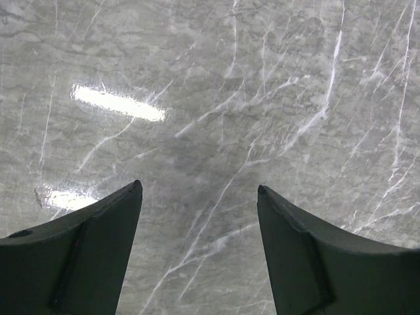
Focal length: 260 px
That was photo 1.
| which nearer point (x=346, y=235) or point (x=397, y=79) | Point (x=346, y=235). |
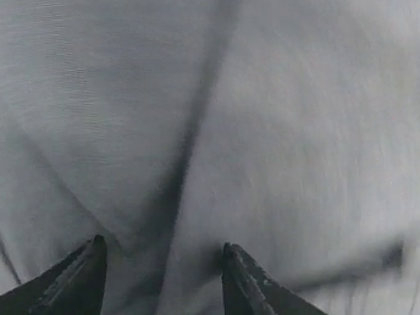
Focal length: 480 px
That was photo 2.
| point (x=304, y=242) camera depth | 6.4 inches. |
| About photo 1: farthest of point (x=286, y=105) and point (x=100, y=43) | Point (x=286, y=105). |
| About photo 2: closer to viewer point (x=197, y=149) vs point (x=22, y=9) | Point (x=22, y=9). |
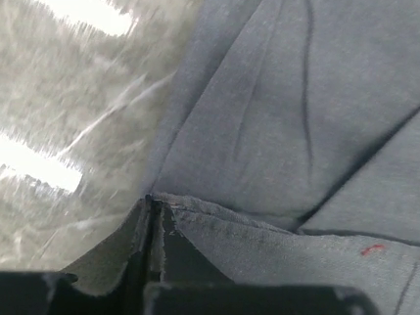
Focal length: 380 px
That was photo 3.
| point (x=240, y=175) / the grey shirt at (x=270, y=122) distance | 1.0 inches. |
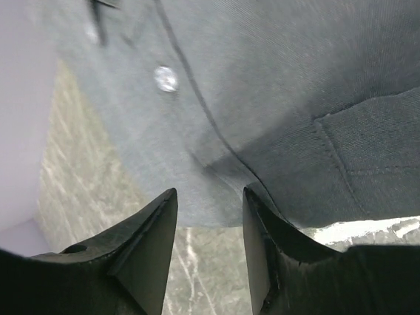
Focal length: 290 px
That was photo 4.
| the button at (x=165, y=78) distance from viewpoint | 5.4 inches. |
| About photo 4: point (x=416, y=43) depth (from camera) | 2.9 inches. |
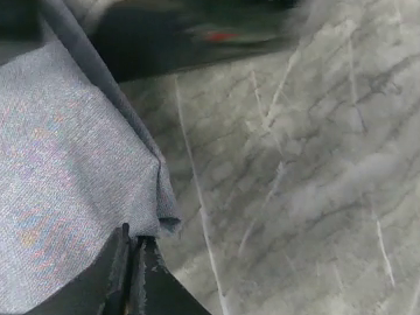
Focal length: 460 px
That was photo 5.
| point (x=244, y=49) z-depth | 6.6 inches. |
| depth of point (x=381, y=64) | 8.1 inches. |
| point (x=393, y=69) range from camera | 8.1 inches. |
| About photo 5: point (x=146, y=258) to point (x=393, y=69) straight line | 5.8 inches. |
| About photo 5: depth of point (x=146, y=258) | 4.4 inches. |
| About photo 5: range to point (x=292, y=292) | 8.4 inches. |
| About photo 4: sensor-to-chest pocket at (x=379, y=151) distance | 3.5 inches. |
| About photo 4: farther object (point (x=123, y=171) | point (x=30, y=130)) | Point (x=30, y=130). |
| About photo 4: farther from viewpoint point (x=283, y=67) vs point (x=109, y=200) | Point (x=109, y=200). |
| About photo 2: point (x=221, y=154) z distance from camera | 5.9 inches. |
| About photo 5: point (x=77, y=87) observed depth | 7.0 inches. |
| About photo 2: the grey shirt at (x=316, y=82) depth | 6.0 inches. |
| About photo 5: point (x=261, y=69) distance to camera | 8.1 inches. |
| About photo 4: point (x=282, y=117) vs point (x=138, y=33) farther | Point (x=138, y=33). |
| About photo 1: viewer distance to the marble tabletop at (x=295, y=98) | 11.6 inches. |
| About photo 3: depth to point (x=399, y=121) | 6.5 inches. |
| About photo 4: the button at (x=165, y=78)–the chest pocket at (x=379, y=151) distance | 3.8 inches. |
